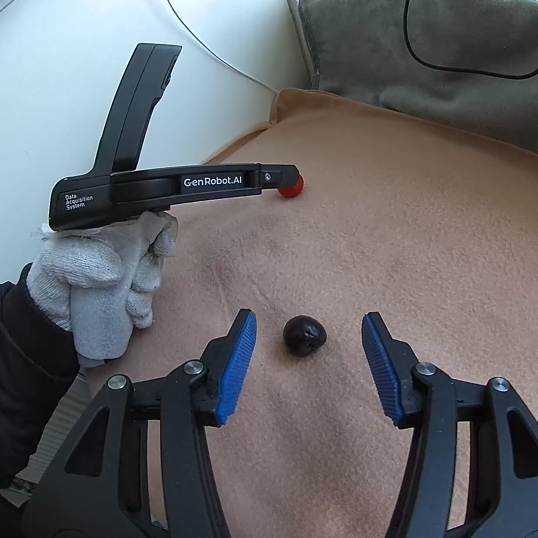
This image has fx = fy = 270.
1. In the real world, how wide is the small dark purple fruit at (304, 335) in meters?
About 0.024 meters.
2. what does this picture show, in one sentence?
it shows an open gripper around a small dark round object on a tan surface, while a gloved hand holds a second black device near something red.
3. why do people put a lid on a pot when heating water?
it traps the heat so the water boils faster.
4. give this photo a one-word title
grippers
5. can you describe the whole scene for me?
a small dark round object sits on a tan, fabric-like surface between two gripper jaws with blue pads. on the left, a gloved hand holds another black device labelled genrobot.ai, with something red at its tip. there's a grey cushion-like thing at the back and a white surface to the left.
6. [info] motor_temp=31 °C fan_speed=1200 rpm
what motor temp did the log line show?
31 °c
